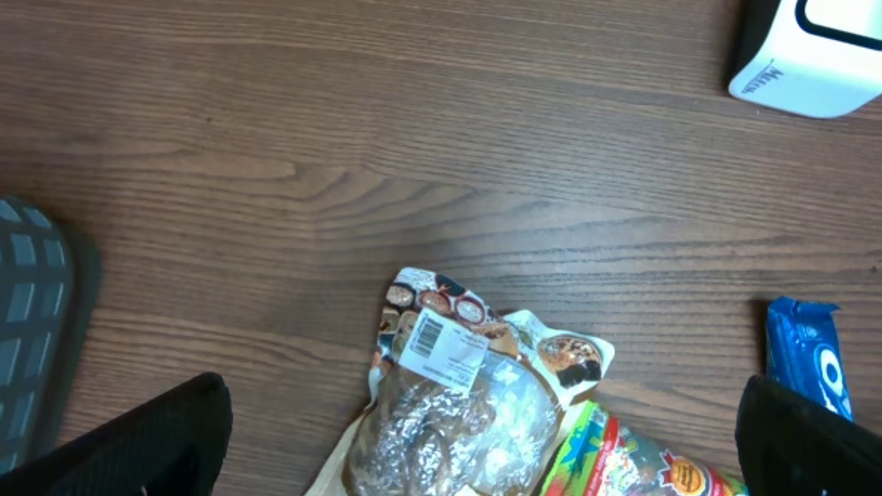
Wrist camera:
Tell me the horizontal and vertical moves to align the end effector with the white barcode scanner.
right by 22.4 cm / up by 6.0 cm
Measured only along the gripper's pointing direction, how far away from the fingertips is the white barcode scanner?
25.5 cm
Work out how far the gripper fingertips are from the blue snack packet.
31.0 cm
